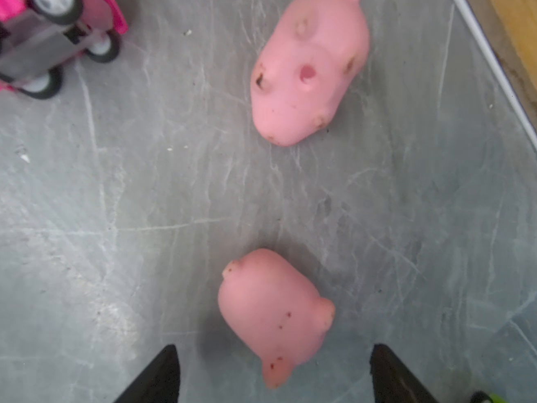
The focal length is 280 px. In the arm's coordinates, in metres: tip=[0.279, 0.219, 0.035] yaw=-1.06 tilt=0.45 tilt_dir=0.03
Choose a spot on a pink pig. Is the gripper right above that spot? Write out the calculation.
Pink pig: at (275, 312)
Spot straight below the gripper: (271, 358)
Error right in the picture ~ 0.001 m
Error up in the picture ~ 0.016 m
Picture right, in the arm's axes = (cos(yaw), sin(yaw)) = (cos(-1.06), sin(-1.06)) = (0.489, -0.872)
Picture up, in the arm's axes = (-sin(yaw), cos(yaw)) = (0.872, 0.489)
Move = error right * picture right + error up * picture up = 0.001 * (0.489, -0.872) + 0.016 * (0.872, 0.489) = (0.014, 0.007) m
Goal = tip + move = (0.279, 0.219) + (0.014, 0.007) = (0.293, 0.226) m
Distance to move = sqrt(0.014**2 + 0.007**2) = 0.016 m
Lined up (within 0.02 m)? 0.016 < 0.02, so yes
